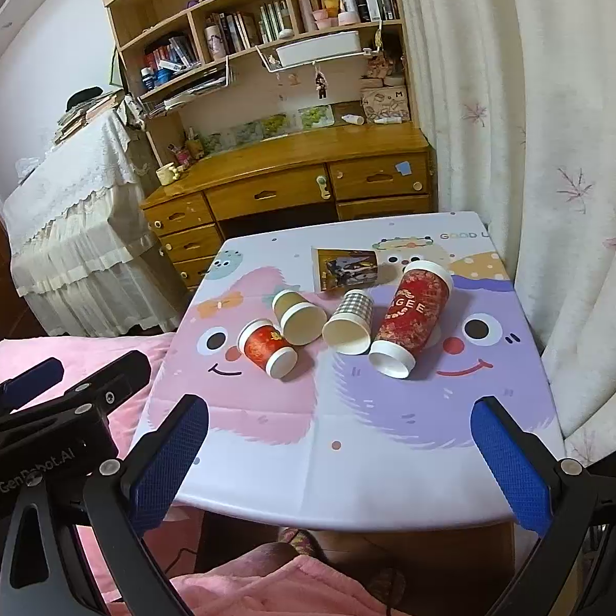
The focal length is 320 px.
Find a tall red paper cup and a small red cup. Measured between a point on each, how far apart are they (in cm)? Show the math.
Tall red paper cup: at (425, 286), depth ~ 47.0 cm
Small red cup: at (261, 342), depth ~ 48.2 cm
Gap across the image ~ 26.6 cm
Depth gap = 48.2 - 47.0 = 1.2 cm
Total distance = sqrt(gap across the image**2 + depth gap**2) = sqrt(26.6**2 + 1.2**2) = 26.6 cm
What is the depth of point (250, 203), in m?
1.183
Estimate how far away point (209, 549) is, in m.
0.852
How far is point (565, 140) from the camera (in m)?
0.273
